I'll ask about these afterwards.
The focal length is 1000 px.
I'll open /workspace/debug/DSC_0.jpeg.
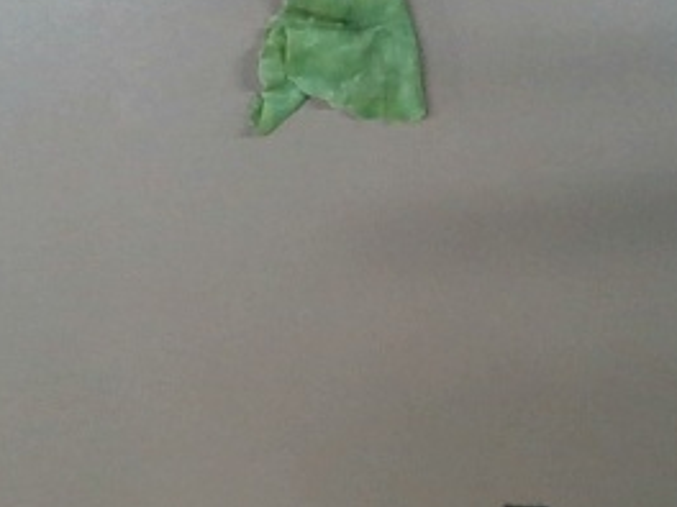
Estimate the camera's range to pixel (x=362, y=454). 61.2 cm
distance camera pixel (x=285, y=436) 60.7 cm
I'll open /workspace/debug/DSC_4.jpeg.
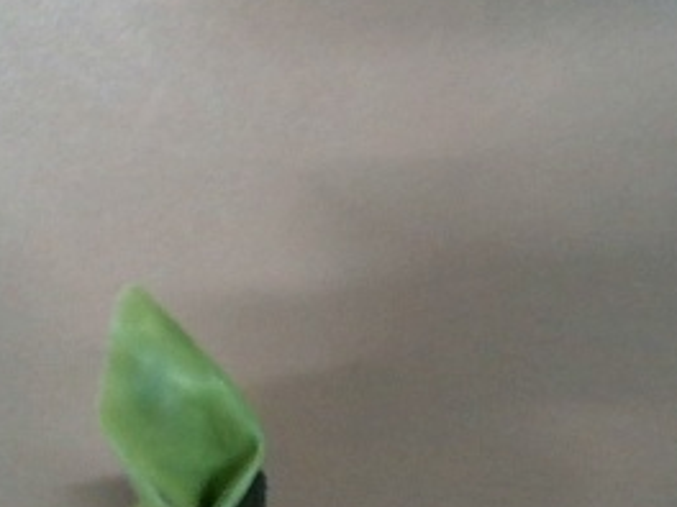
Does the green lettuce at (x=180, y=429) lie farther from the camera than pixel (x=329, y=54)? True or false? false
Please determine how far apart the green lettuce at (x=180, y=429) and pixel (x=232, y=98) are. 9.1 cm
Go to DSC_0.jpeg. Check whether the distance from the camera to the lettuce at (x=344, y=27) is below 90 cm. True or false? true
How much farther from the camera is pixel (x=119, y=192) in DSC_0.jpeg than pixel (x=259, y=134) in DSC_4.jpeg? 35.4 cm
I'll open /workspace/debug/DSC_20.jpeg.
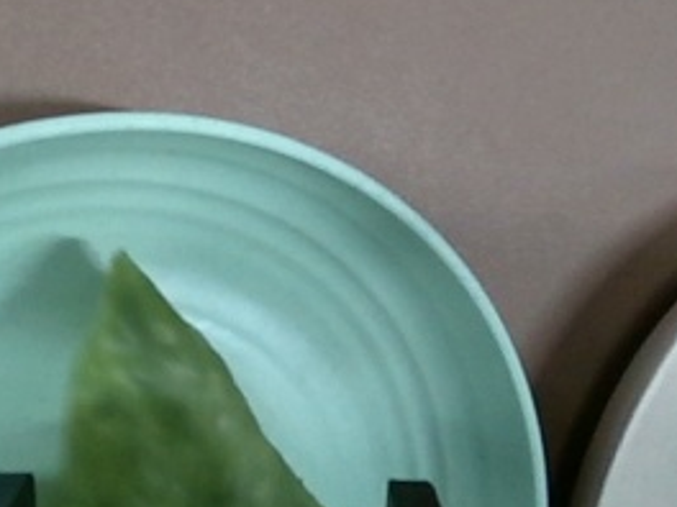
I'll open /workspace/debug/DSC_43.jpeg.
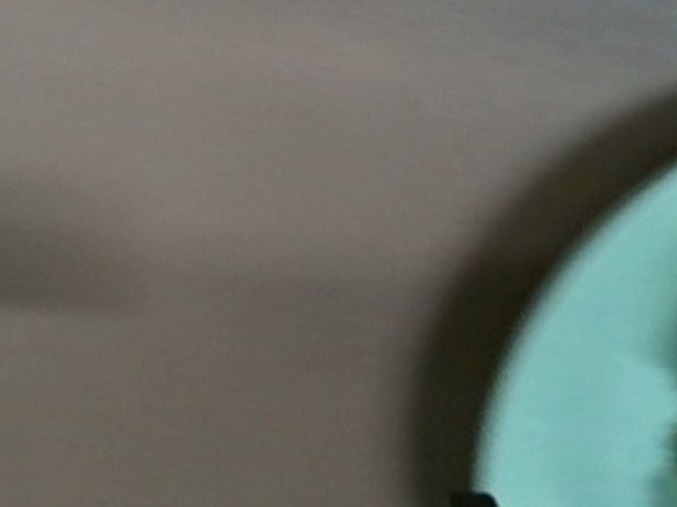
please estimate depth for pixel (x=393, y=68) 24.0 cm
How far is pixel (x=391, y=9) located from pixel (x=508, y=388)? 10.4 cm
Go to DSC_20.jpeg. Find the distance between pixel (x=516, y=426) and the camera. 21.4 cm
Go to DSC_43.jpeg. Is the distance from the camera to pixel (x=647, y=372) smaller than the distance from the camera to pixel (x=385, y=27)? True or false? false
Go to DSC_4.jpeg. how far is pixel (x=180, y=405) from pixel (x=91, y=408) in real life 9.6 cm
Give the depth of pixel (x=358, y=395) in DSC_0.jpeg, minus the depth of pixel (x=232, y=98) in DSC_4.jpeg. 39.5 cm
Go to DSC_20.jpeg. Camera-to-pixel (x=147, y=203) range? 18.3 cm
